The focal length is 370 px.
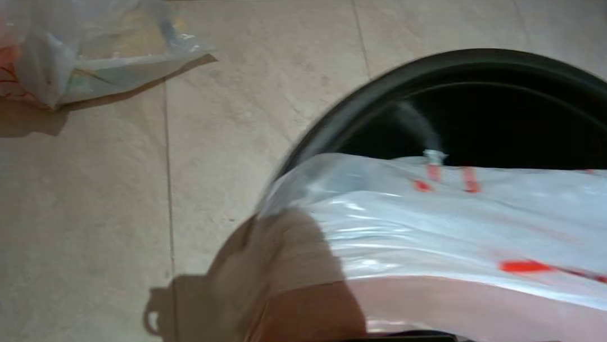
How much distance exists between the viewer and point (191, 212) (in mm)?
472

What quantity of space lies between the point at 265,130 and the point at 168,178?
15.0cm

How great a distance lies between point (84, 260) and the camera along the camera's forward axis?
43.1 centimetres

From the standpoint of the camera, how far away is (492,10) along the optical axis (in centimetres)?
69.4

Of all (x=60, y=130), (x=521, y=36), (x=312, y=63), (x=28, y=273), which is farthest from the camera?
(x=521, y=36)

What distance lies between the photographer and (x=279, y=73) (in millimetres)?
568

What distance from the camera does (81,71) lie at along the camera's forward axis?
45.2 cm

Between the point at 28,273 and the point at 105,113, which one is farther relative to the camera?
the point at 105,113

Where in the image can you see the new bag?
(470, 230)

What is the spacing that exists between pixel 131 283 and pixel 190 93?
0.273 m

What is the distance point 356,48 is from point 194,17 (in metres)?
0.266

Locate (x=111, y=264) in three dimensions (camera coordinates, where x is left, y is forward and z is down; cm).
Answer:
(23.6, 43.5, 11.4)

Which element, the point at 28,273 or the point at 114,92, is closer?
the point at 28,273

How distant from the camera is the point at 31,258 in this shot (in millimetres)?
423

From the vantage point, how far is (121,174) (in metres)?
0.475

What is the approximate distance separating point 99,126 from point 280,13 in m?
0.335

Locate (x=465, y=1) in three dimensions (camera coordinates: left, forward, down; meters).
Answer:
(-0.302, 0.693, -0.317)

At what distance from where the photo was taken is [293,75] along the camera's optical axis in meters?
0.571
